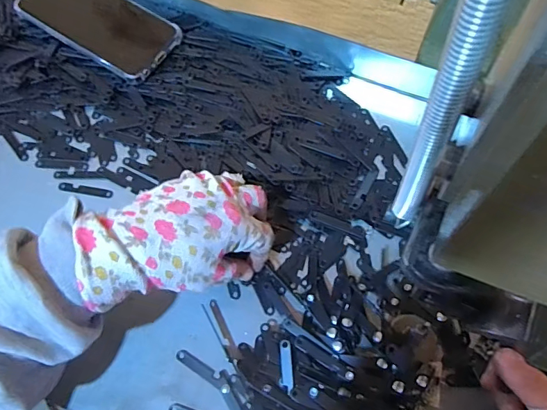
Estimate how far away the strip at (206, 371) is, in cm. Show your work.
Opposite edges: (178, 351), (230, 389)
Physical span ≈ 5.1 cm
Span in the image = sqrt((230 - 178)^2 + (389 - 351)^2) = 64 px
Focal length ≈ 450 px
Distance = focal length * physical span / span in the image = 450 * 5.1 / 64 = 35.9 cm
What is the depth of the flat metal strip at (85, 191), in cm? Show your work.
Opposite edges: (58, 185), (112, 194)
Physical span ≈ 5.1 cm
Span in the image = sqrt((112 - 58)^2 + (194 - 185)^2) = 55 px
Distance = focal length * physical span / span in the image = 450 * 5.1 / 55 = 41.7 cm
